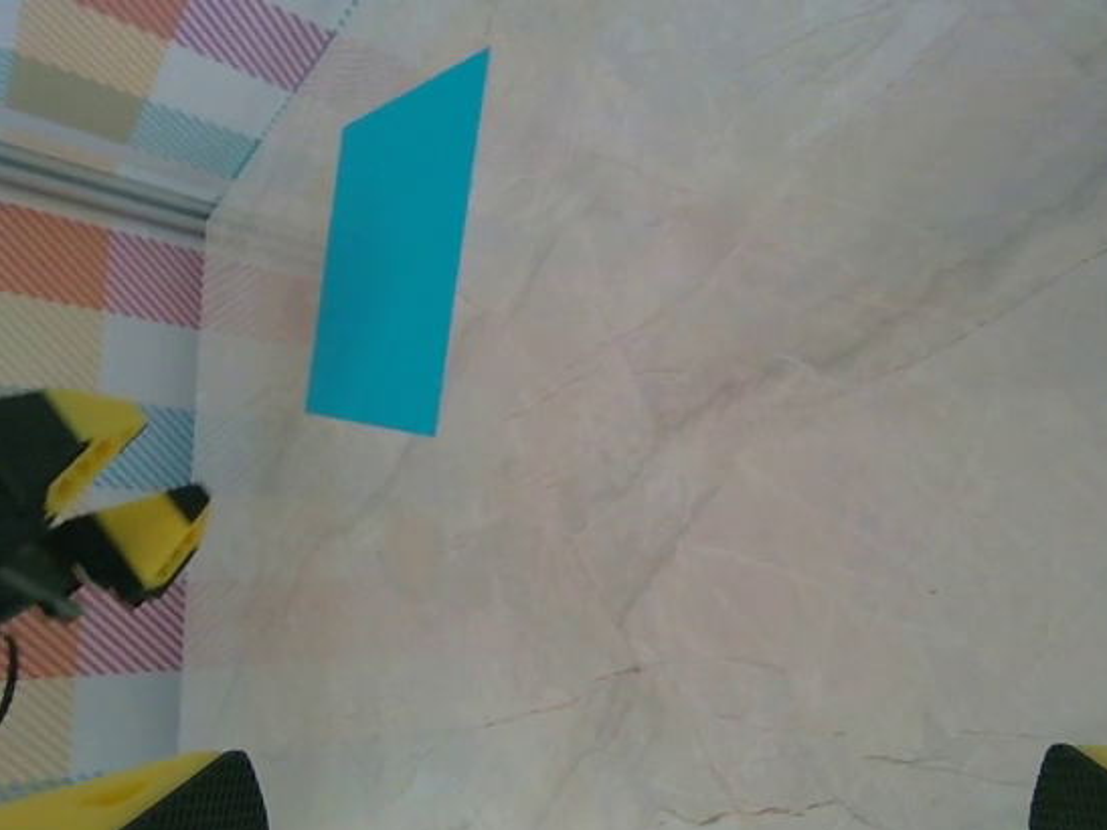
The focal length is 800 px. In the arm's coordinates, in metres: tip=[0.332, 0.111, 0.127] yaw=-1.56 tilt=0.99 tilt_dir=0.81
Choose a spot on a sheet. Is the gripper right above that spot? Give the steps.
Sheet: at (401, 256)
Spot straight below the gripper: (1047, 707)
Offset right in the picture ≈ -0.318 m
Offset up in the picture ≈ 0.217 m
Picture right, in the arm's axes = (cos(yaw), sin(yaw)) = (cos(-1.56), sin(-1.56)) = (0.011, -1.000)
Picture up, in the arm's axes = (-sin(yaw), cos(yaw)) = (1.000, 0.011)
Move = offset right * picture right + offset up * picture up = -0.318 * (0.011, -1.000) + 0.217 * (1.000, 0.011) = (0.214, 0.320) m
Target = tip + move = (0.332, 0.111) + (0.214, 0.320) = (0.546, 0.431) m
Distance to move = sqrt(0.214^2 + 0.320^2) = 0.385 m
Lined up (within 0.02 m)? 0.385 >= 0.02, so no
